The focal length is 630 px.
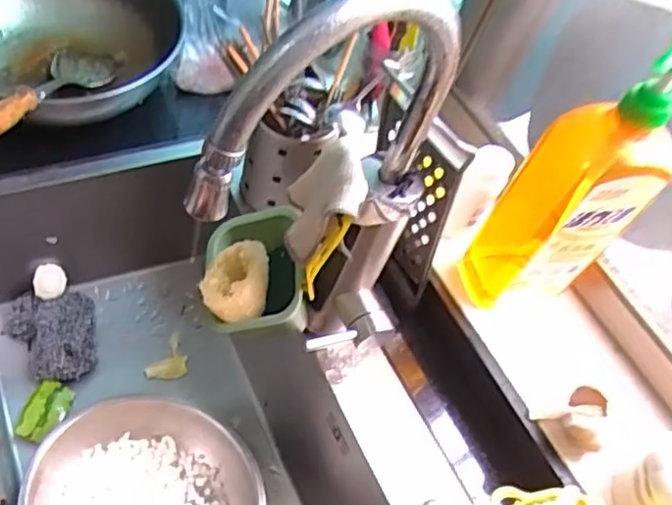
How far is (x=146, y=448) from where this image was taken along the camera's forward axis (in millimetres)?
753

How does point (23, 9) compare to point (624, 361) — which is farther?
point (23, 9)

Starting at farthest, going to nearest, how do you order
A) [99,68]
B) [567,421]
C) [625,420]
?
1. [99,68]
2. [625,420]
3. [567,421]

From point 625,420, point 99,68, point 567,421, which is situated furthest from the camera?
point 99,68

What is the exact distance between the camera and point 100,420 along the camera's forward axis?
2.329 feet

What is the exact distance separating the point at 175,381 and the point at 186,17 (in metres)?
0.49

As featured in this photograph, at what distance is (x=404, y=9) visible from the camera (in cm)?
38.7

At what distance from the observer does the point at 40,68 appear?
82.8 cm

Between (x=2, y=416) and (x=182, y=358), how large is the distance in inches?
10.06

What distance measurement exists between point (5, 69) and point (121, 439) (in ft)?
1.75

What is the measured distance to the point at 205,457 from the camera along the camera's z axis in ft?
2.52

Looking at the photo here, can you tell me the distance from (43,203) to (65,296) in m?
0.16

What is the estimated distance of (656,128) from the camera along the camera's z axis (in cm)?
56.1

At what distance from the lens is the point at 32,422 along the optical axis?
27.97 inches

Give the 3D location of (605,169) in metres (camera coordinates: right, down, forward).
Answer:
(0.210, -0.062, 0.597)

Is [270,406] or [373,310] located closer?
[373,310]

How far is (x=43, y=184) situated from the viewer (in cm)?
71.6

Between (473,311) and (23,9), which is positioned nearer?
(473,311)

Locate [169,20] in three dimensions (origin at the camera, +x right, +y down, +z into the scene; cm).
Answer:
(-23.7, -31.6, 88.5)

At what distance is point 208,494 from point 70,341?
0.27m

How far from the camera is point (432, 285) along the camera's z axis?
703 mm

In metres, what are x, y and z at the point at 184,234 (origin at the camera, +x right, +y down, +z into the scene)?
(-0.227, -0.025, 0.915)

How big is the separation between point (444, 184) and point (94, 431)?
491 mm
